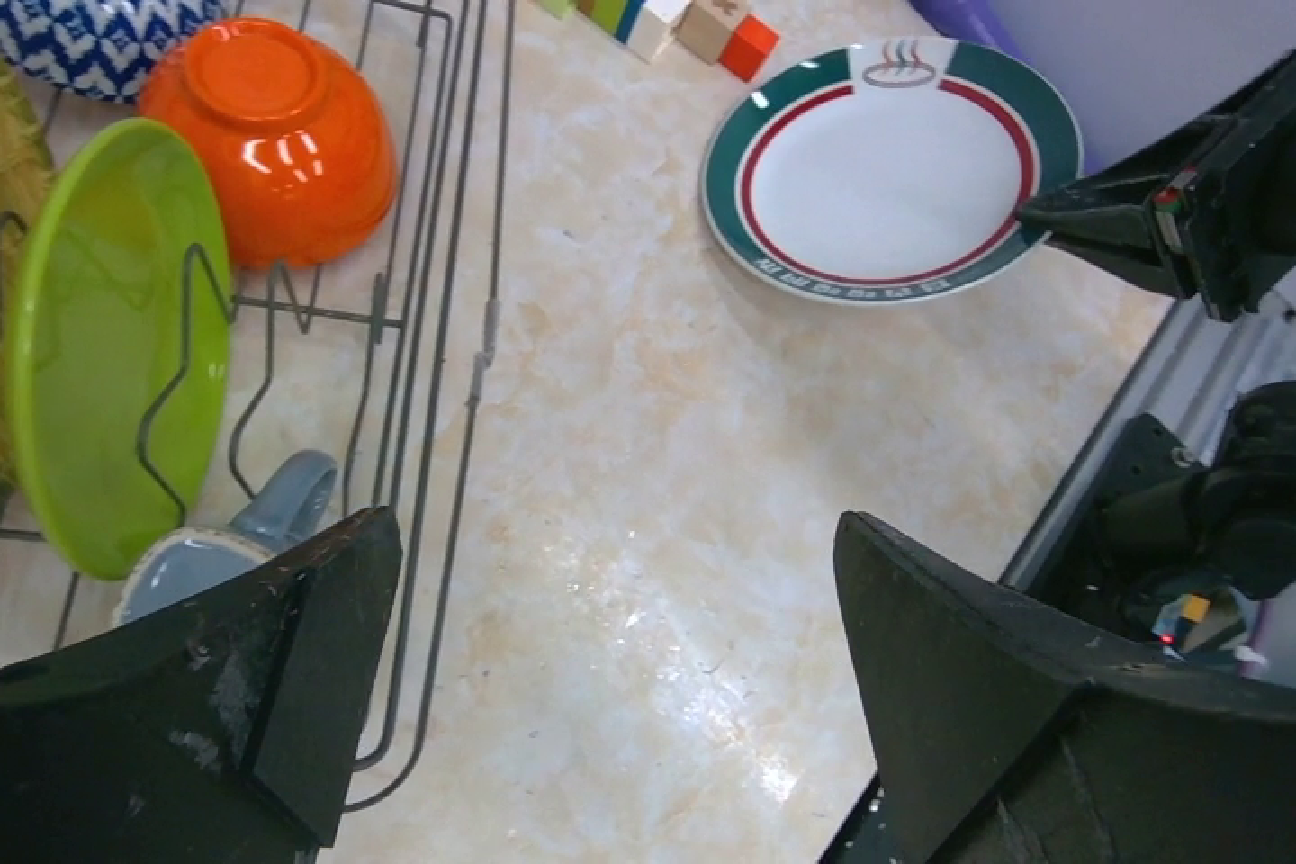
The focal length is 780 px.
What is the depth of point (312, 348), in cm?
35.8
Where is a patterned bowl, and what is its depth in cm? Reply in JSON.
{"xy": [85, 44], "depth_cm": 31.5}
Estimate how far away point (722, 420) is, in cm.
41.3
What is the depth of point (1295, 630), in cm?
48.0
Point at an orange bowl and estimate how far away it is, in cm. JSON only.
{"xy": [265, 99], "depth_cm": 30.2}
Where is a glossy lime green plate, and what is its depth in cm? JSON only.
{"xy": [96, 315], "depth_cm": 22.0}
